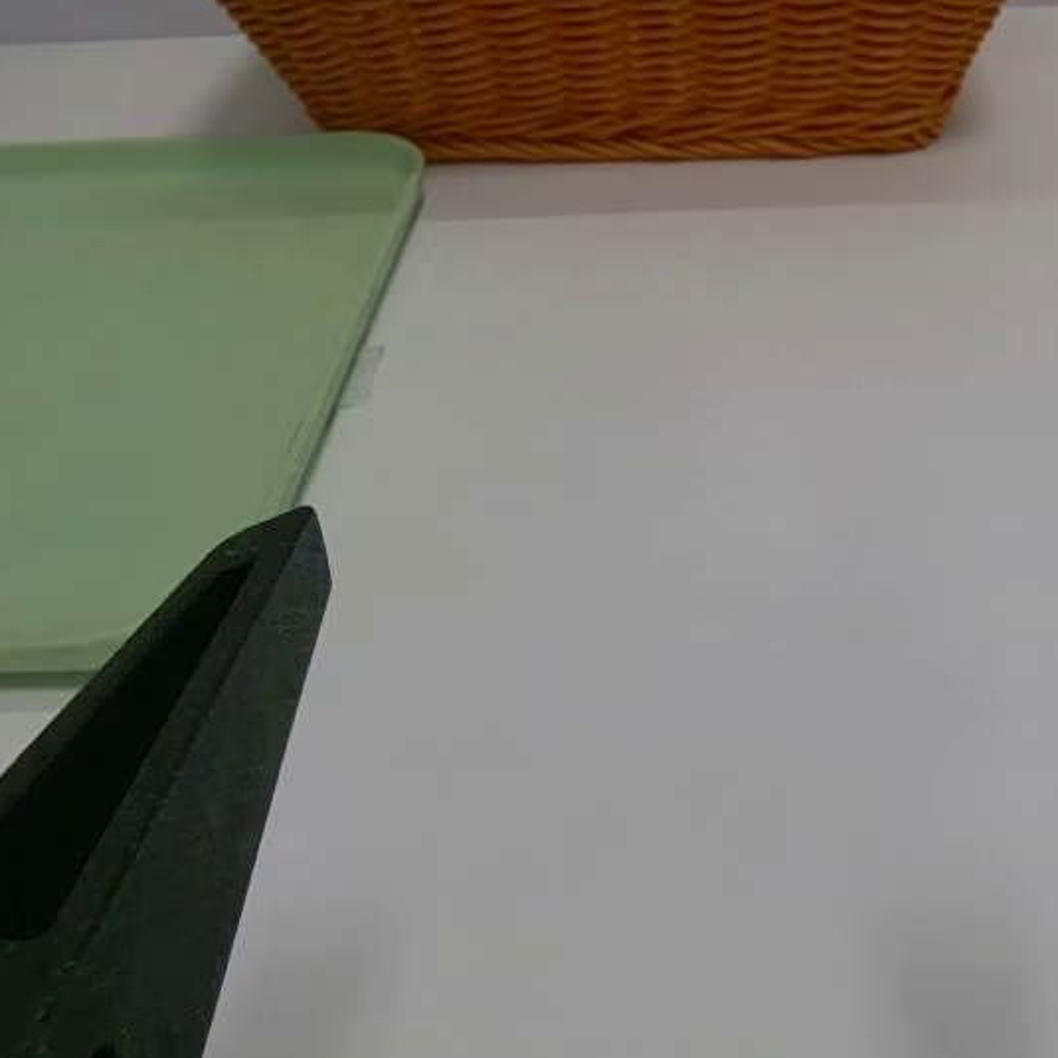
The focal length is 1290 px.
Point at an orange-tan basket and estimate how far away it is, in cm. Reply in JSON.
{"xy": [641, 28], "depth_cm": 41.2}
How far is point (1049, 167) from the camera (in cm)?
44.3
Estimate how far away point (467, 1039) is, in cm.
20.4
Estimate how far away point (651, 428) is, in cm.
33.3
